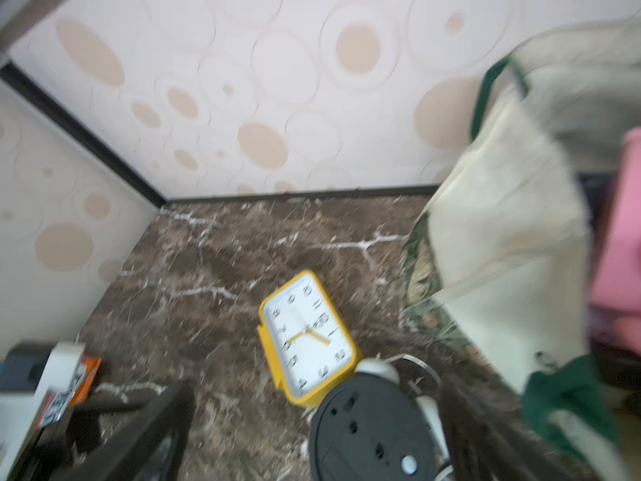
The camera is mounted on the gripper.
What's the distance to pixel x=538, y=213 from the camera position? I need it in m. 0.178 meters
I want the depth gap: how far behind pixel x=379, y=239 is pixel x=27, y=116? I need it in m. 0.110 meters
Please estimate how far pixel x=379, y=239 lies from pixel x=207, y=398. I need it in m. 0.344 meters
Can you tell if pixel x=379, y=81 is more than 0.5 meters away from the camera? no
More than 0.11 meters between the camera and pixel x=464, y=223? yes
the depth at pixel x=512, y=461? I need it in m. 0.063 meters
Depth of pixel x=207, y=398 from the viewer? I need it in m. 0.395 meters
